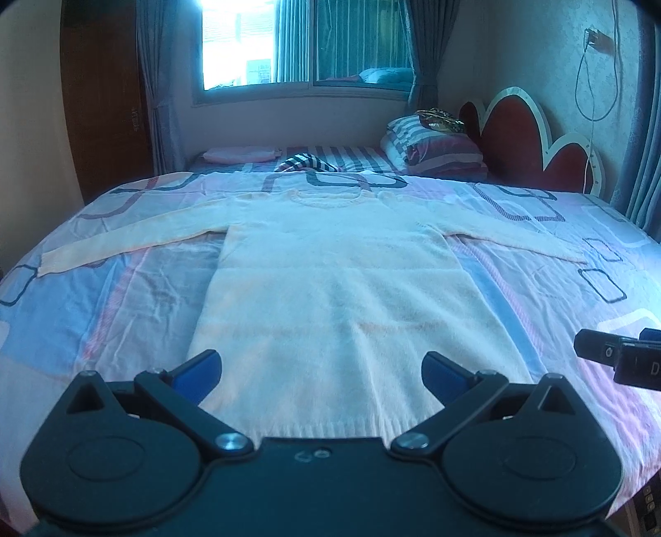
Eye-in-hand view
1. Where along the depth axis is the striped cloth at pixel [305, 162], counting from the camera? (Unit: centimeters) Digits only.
120.1
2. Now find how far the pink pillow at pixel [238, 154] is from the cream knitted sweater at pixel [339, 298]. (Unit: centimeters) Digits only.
178.7
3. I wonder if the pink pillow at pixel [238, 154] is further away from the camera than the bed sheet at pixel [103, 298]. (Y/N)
Y.
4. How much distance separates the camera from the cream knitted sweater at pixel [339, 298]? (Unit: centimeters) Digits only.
37.9
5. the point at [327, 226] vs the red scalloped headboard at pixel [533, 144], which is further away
red scalloped headboard at pixel [533, 144]
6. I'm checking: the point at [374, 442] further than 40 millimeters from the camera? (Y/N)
Y.
